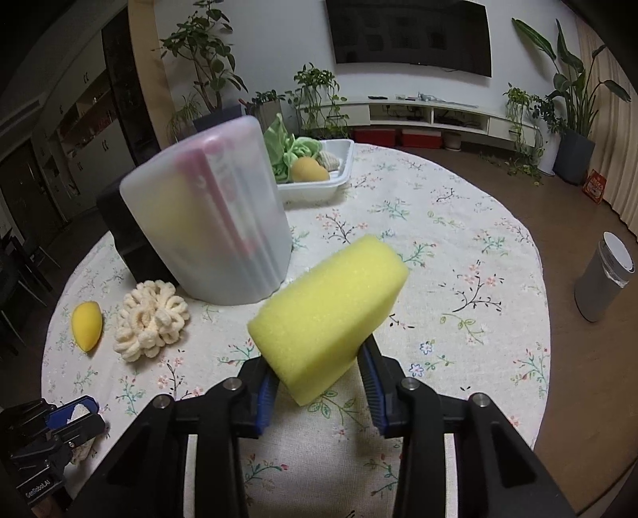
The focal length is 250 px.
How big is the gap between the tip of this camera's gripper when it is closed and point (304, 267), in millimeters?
88

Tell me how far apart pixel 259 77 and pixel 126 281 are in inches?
82.21

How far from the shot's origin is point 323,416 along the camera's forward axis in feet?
0.392

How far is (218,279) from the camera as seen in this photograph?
168 mm

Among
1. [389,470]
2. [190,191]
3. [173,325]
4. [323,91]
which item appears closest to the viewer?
[389,470]

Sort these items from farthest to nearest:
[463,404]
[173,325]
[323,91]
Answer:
[323,91]
[173,325]
[463,404]

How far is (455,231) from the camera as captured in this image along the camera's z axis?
0.213m

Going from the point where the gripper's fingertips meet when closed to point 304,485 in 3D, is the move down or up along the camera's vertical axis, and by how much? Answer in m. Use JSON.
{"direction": "down", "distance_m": 0.071}

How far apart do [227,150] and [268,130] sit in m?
0.189

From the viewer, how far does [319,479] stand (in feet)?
0.307

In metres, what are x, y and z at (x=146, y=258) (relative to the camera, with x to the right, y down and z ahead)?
(-0.159, -0.017, 0.184)

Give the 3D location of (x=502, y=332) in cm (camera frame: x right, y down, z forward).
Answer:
(12.8, 3.9, 13.4)

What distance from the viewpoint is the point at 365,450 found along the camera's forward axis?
10.3 cm

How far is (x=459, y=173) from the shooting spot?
1324mm

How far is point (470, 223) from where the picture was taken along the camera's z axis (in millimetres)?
218

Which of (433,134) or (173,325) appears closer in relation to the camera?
(173,325)

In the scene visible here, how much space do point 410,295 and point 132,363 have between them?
0.770 ft

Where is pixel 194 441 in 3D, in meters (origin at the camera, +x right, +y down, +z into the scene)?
(-0.073, 0.096, 0.105)

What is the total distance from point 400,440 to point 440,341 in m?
0.068

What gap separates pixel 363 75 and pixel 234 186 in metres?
2.111

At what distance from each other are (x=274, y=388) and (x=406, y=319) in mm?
104

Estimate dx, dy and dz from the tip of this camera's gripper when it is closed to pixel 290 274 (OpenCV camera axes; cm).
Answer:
(-2.5, -3.8, 7.1)

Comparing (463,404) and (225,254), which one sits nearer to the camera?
(463,404)

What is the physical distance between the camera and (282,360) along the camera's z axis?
2.69 inches

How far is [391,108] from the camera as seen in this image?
161.1 cm

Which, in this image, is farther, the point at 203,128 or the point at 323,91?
the point at 203,128

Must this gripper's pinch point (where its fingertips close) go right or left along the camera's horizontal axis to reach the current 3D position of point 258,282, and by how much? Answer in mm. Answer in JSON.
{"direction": "left", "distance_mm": 46}
